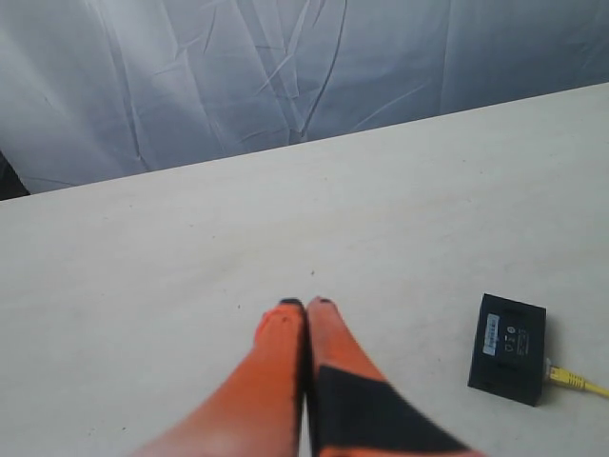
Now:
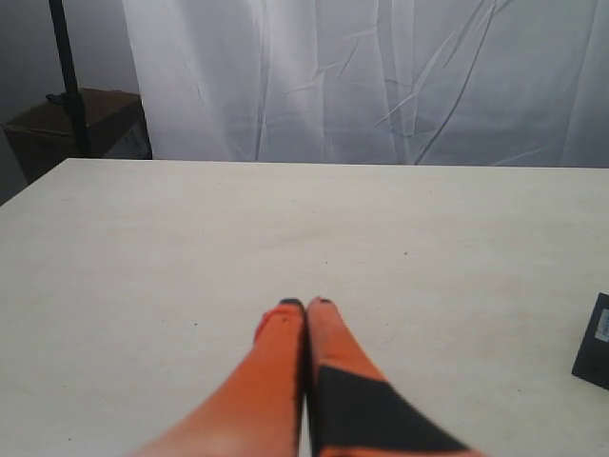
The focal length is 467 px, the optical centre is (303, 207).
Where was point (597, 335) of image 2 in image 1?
[484, 349]
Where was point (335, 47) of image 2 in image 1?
[192, 21]
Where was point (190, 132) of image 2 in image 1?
[53, 143]
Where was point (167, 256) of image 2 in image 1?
[69, 342]
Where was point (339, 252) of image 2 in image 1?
[247, 289]
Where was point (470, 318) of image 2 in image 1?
[378, 342]
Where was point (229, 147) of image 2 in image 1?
[104, 148]
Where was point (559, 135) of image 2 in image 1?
[437, 70]
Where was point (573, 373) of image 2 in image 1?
[469, 385]
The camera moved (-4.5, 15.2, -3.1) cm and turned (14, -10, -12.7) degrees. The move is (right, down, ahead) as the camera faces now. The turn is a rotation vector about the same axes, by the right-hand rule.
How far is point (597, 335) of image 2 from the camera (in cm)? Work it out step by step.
In image 1: (484, 349)
Lens distortion: small
With the camera's turn undone = (484, 349) rotated by (-14, 10, 12.7) degrees = (558, 564)
Disparity in y = 564 − 335 = 229 px
Pixels from centre = 564 − 207 = 357 px
Depth = (focal length × move down − pixels from centre × move ahead) ÷ disparity = (467 × 15.2 − 357 × (-3.1)) ÷ 229 = (7098.4 − (-1106.7)) ÷ 229 = 8205.1 ÷ 229 = 35.8 cm
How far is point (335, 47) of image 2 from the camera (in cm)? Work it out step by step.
In image 1: (192, 21)
Lens distortion: small
With the camera's turn undone = (192, 21) rotated by (-14, 10, 12.7) degrees = (307, 136)
Disparity in y = 136 − 47 = 89 px
Pixels from centre = 136 − 207 = -71 px
Depth = (focal length × move down − pixels from centre × move ahead) ÷ disparity = (467 × 15.2 − (-71) × (-3.1)) ÷ 89 = (7098.4 − 220.1) ÷ 89 = 6878.3 ÷ 89 = 77.3 cm
